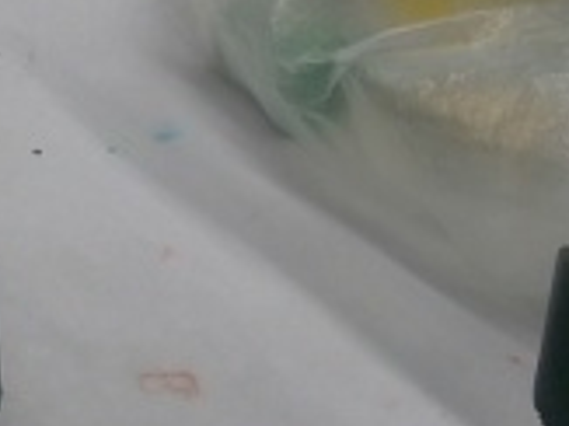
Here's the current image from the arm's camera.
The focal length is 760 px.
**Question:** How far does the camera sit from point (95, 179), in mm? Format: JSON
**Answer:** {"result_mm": 226}

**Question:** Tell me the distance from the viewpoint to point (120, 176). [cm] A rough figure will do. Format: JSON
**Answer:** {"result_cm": 23}

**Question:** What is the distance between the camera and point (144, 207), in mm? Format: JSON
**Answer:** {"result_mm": 222}

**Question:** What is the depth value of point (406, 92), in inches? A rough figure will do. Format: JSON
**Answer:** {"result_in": 8}

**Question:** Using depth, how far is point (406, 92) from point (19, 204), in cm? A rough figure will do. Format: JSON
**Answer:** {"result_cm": 11}

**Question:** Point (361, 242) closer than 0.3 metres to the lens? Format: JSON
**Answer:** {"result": true}

